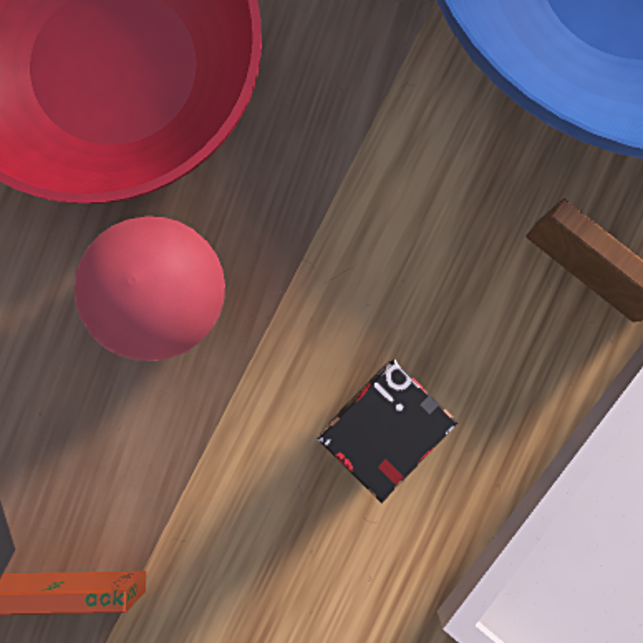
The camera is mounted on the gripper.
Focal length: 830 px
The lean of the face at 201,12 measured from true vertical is 59 deg.
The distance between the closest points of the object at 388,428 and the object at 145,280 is 6 centimetres.
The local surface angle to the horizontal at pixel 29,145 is 35 deg.
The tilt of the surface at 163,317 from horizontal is 36 deg.
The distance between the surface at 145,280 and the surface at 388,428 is 10 centimetres.
